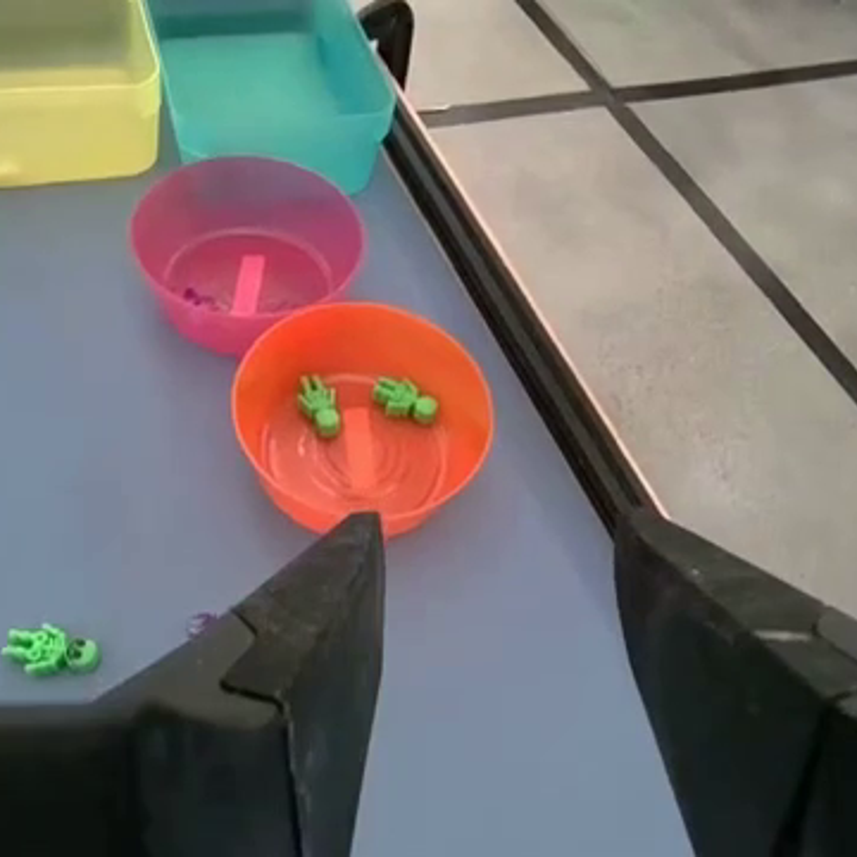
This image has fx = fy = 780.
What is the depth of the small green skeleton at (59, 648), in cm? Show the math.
Real span ≈ 3.4 cm
Edges: (6, 654), (96, 645)
Span in pixels = sqrt((96 - 6)^2 + (654 - 645)^2) = 90 px
Distance = focal length * real span / span in pixels = 780 * 3.4 / 90 = 29.5 cm
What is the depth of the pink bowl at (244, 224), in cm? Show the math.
Real span ≈ 11.3 cm
Edges: (156, 292), (334, 187)
Span in pixels = sqrt((334 - 156)^2 + (292 - 187)^2) = 207 px
Distance = focal length * real span / span in pixels = 780 * 11.3 / 207 = 42.6 cm
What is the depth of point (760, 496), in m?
1.45
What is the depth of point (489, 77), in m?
2.06
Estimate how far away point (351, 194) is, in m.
0.49
